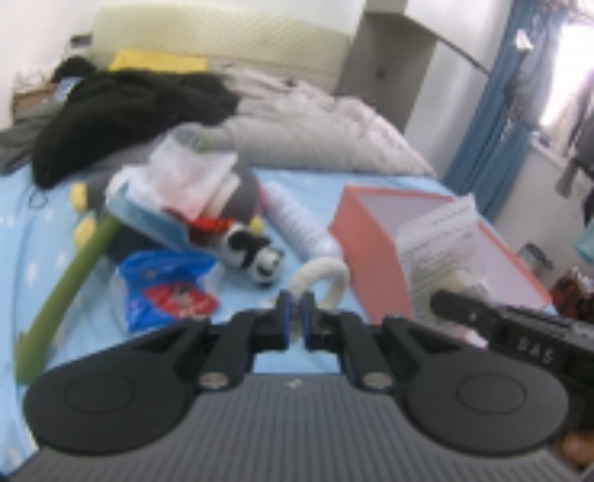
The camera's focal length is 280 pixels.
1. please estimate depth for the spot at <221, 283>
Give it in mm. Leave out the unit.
384
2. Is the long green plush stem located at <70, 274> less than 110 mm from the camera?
no
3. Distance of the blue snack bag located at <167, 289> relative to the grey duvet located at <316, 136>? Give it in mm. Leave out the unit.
547
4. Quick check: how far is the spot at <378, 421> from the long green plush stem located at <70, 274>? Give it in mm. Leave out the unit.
342
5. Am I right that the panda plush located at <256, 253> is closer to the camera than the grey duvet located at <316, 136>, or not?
yes
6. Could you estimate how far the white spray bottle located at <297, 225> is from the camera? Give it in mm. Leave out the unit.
467
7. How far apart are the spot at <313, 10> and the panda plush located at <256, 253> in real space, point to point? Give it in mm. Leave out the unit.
1955
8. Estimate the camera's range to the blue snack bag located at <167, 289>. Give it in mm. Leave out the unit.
322
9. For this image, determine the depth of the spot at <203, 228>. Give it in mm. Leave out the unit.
341
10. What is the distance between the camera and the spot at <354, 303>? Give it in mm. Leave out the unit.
411
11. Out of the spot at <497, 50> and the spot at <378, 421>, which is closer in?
spot at <378, 421>
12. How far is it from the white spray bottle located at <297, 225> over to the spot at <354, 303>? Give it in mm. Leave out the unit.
159
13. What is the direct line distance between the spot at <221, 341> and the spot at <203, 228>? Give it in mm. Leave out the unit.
281
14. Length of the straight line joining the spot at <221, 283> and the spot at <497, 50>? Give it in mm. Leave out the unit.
2669
